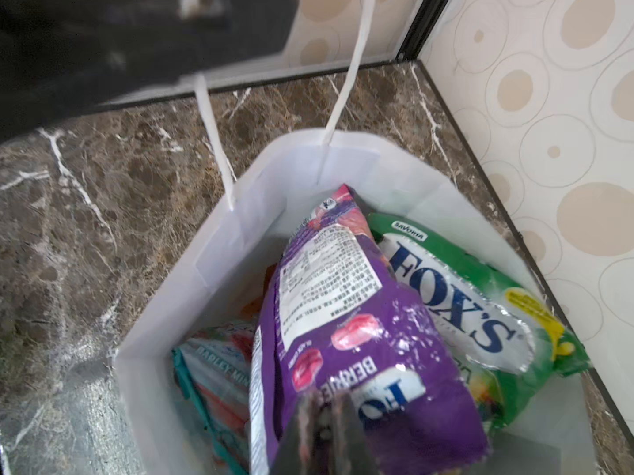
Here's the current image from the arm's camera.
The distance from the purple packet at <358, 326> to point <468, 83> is 589 mm.
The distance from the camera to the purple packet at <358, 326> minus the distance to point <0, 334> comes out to -207 mm.
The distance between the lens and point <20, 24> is 64 mm.
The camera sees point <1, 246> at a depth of 342 mm.
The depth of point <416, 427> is 97 mm.
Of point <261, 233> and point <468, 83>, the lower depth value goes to point <261, 233>.
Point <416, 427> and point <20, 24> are 143 mm apart.
